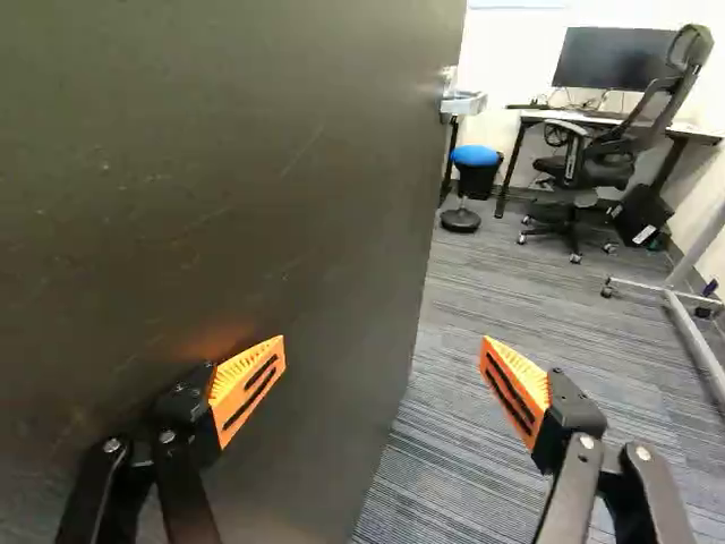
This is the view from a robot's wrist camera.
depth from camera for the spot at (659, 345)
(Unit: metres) 1.261 m
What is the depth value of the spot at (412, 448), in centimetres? 92.6 cm
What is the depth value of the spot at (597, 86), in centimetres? 191.5 cm
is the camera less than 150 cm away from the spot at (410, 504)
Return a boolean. True
